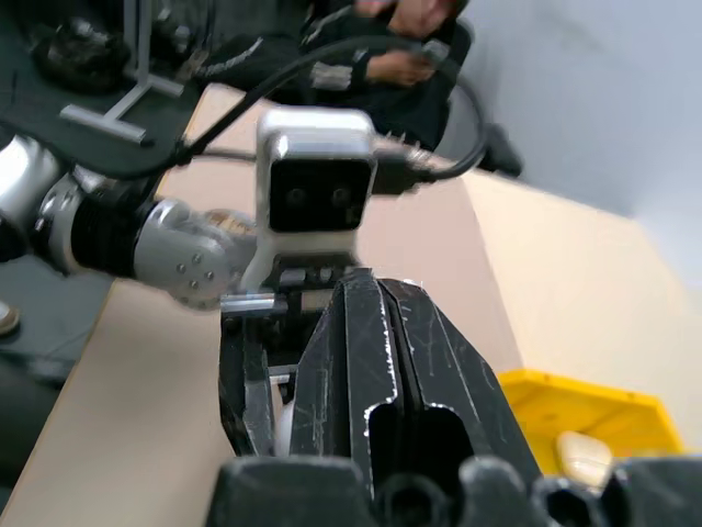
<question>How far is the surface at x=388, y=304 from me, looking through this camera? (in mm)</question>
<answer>76 mm.</answer>
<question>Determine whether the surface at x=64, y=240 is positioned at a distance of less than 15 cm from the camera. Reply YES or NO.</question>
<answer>NO.</answer>
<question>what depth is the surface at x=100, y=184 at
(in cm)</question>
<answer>26.3 cm.</answer>
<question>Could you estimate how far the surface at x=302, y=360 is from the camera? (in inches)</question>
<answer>2.7 in.</answer>
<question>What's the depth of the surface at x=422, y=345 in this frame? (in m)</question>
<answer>0.067 m.</answer>
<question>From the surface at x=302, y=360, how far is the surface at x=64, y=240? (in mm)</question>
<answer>246 mm.</answer>
